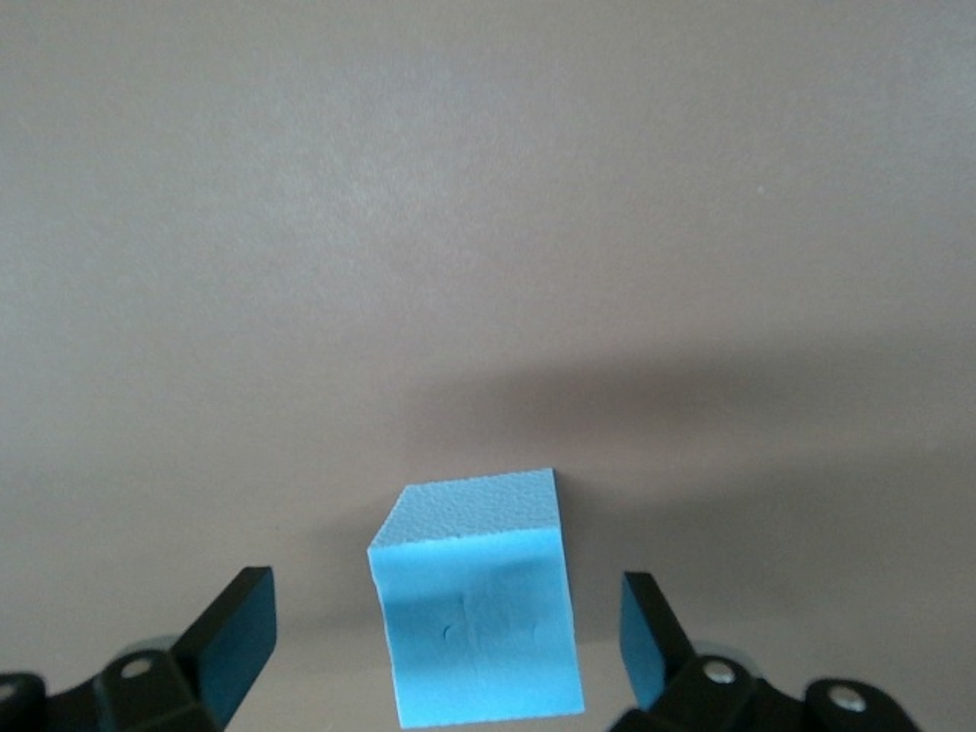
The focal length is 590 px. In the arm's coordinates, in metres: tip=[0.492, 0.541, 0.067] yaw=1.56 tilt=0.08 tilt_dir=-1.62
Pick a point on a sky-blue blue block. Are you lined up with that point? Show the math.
Sky-blue blue block: pixel (465, 552)
Spot straight below the gripper: (455, 574)
Offset right in the image ~ 0.003 m
Offset up in the image ~ 0.007 m
Image right, in the arm's axes = (cos(yaw), sin(yaw)) = (cos(1.56), sin(1.56)) = (0.011, 1.000)
Image up, in the arm's axes = (-sin(yaw), cos(yaw)) = (-1.000, 0.011)
Move = offset right * image right + offset up * image up = 0.003 * (0.011, 1.000) + 0.007 * (-1.000, 0.011) = (-0.007, 0.003) m
Goal = tip + move = (0.492, 0.541) + (-0.007, 0.003) = (0.485, 0.544) m
Length of the move = sqrt((-0.007)**2 + 0.003**2) = 0.008 m
Lined up (within 0.02 m)? 0.008 < 0.02, so yes
